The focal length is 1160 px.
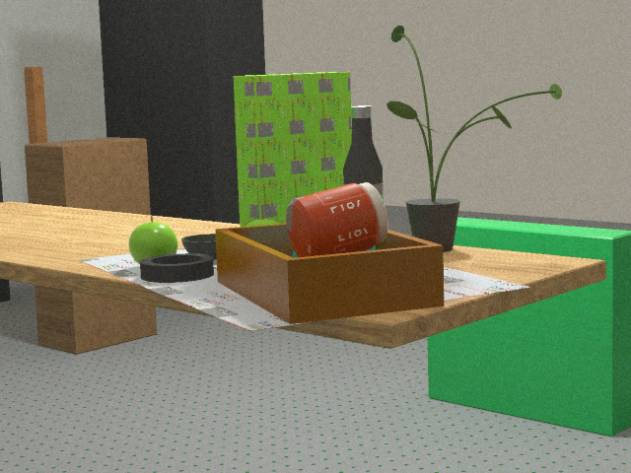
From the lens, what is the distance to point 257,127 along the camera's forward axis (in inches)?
70.42

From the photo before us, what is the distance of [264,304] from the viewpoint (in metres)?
1.429

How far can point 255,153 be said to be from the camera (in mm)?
1793

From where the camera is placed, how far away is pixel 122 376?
348.2 cm

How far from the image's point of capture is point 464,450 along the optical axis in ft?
8.941

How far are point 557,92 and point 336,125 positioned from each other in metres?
0.356

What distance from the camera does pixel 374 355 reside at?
3637mm

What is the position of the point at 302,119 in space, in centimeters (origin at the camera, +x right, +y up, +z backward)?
(-2.1, 18.6, -184.5)

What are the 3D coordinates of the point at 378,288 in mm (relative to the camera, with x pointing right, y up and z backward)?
(74, -62, -1381)

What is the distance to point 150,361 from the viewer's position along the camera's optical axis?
3658 millimetres

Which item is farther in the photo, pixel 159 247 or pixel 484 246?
pixel 484 246

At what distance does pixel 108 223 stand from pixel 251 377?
1.238m

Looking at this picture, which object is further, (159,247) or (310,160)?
(310,160)

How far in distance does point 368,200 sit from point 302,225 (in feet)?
0.294

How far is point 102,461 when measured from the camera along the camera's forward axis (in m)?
2.736

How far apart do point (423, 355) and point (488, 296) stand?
7.103 feet

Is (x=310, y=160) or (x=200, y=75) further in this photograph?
(x=200, y=75)

